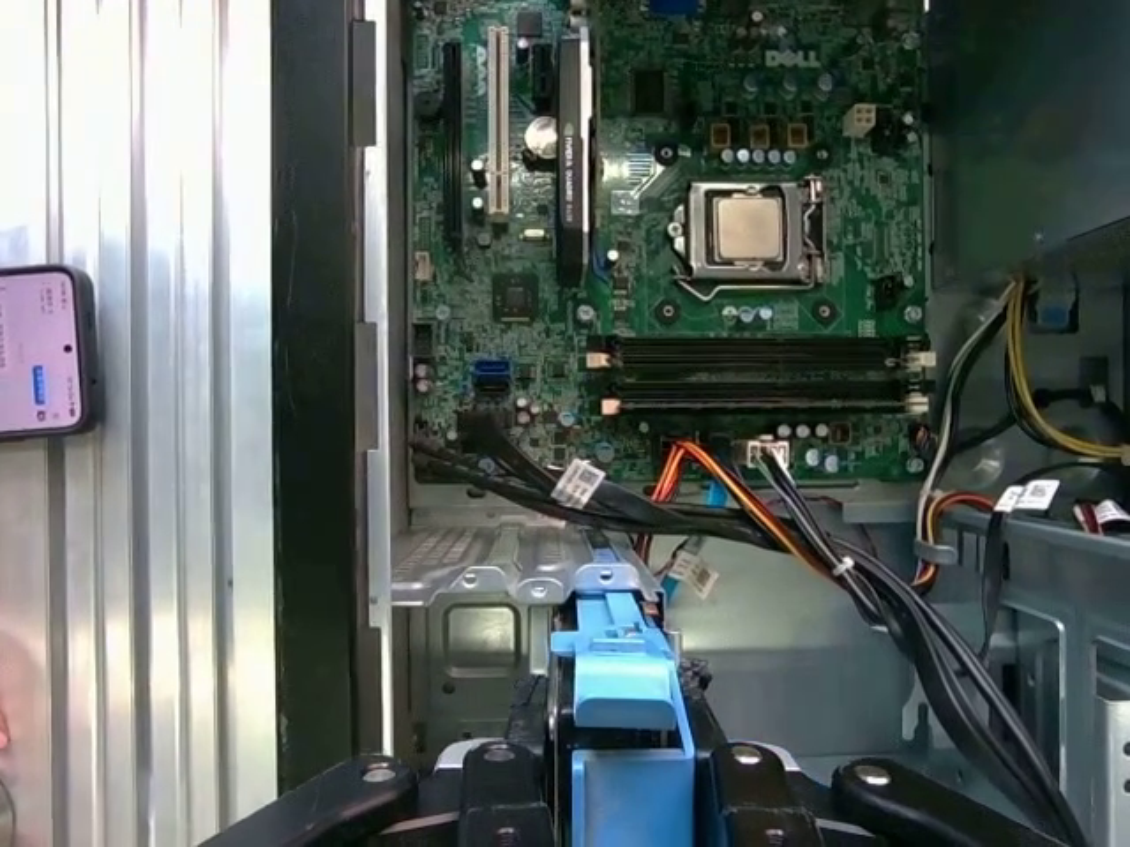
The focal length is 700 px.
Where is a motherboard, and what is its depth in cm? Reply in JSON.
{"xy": [705, 232], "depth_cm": 32.7}
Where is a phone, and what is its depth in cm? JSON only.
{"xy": [37, 348], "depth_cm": 32.2}
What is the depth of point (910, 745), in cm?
35.0
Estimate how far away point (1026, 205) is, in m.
0.28
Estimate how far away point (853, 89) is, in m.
0.33
